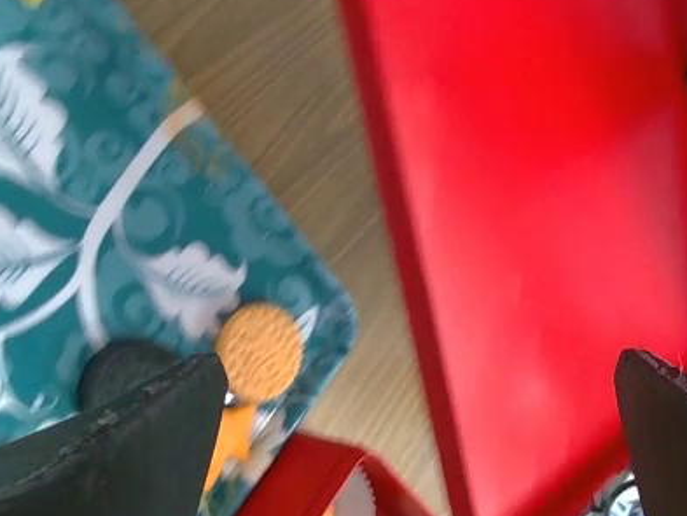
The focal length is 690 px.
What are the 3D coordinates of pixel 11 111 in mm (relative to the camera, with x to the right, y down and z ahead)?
(-130, -58, 288)

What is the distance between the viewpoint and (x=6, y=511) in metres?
0.078

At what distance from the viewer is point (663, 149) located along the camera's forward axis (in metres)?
0.275

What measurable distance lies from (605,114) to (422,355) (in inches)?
5.00

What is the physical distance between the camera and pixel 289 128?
376 mm

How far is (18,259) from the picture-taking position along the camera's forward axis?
28.7 centimetres

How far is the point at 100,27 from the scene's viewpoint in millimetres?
310

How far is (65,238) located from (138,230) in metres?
0.031

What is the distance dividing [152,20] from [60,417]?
182 millimetres

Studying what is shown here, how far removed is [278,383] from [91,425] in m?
0.244

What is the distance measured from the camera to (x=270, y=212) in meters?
0.351

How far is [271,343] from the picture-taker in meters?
0.345

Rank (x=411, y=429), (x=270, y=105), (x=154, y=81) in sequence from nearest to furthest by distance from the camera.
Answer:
1. (x=154, y=81)
2. (x=270, y=105)
3. (x=411, y=429)

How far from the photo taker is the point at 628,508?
1.794ft

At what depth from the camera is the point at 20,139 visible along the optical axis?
290 mm

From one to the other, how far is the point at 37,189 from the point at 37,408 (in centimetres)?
8.8

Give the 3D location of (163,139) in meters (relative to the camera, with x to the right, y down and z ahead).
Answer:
(-0.081, -0.054, 0.327)

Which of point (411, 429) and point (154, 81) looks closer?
point (154, 81)

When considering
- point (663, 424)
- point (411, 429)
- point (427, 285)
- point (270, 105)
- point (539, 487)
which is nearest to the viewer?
point (663, 424)

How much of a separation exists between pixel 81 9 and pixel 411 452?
29.8cm

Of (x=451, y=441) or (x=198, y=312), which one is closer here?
(x=451, y=441)

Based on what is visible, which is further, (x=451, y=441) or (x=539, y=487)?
(x=539, y=487)

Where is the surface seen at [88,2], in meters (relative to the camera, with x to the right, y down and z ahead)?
(-0.106, -0.107, 0.305)
